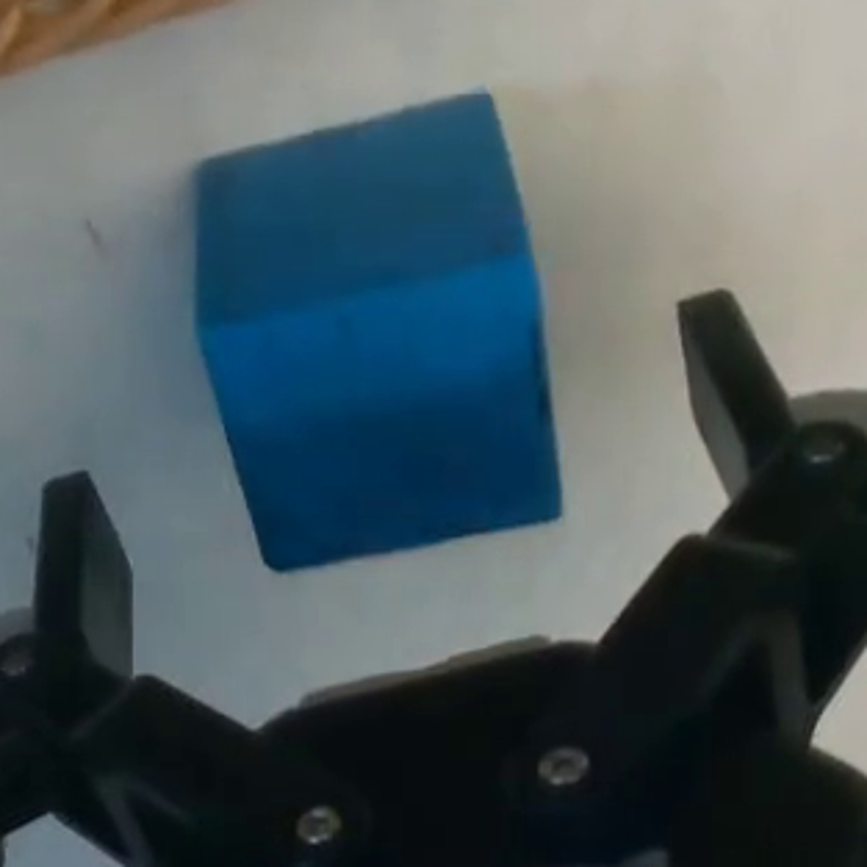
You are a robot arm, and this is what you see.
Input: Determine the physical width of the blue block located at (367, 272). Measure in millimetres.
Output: 47 millimetres
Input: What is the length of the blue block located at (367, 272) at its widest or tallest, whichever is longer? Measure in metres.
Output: 0.067 metres
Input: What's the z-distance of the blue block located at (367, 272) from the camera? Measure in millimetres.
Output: 239 millimetres
